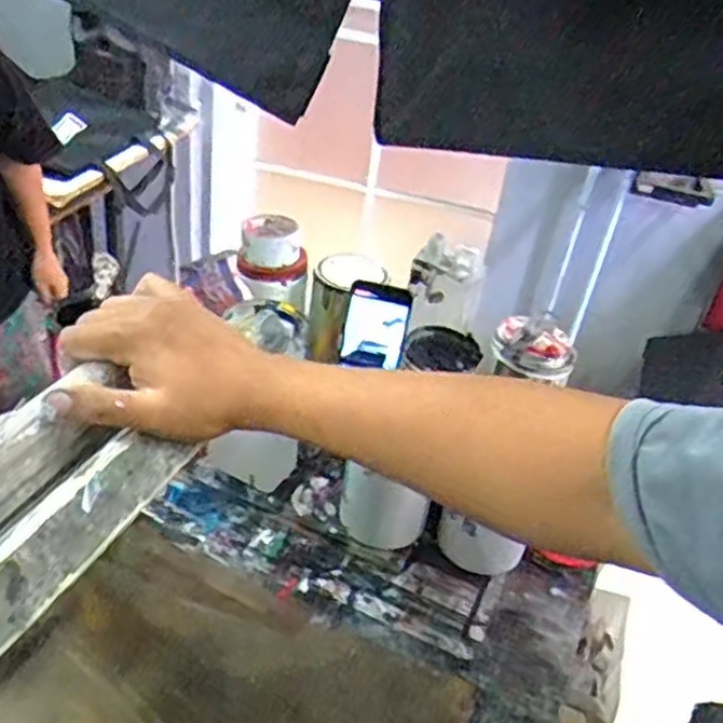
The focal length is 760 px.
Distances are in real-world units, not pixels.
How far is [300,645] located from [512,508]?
0.448 m

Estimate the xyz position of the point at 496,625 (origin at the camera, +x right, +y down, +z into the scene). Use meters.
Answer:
(0.147, 0.287, 0.823)

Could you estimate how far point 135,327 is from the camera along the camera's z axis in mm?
454

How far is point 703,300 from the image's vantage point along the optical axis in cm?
244.3

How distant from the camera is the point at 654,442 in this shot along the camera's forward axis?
1.223 feet

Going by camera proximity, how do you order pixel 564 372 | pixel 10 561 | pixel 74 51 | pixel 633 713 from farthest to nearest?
pixel 74 51 → pixel 633 713 → pixel 564 372 → pixel 10 561

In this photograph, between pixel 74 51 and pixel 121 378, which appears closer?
pixel 121 378

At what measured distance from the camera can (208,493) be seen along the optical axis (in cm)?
89.0

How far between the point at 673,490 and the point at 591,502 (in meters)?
0.044

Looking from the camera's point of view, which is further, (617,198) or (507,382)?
(617,198)

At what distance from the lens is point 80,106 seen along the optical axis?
1940mm

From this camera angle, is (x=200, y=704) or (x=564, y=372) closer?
(x=200, y=704)

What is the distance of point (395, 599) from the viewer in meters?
0.836

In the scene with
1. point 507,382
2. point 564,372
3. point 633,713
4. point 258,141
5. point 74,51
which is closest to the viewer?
point 507,382

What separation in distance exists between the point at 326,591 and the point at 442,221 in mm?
1876

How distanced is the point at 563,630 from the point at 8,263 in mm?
1234

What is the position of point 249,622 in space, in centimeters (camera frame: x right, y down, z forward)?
(-11.7, 27.3, 79.4)

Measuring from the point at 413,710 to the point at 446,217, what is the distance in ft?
6.539

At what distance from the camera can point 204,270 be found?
995mm

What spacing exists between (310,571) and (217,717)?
0.187 m

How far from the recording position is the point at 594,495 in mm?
386

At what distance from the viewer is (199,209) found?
2.570 metres

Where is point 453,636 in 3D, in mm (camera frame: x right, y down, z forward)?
(98, 293, 809)
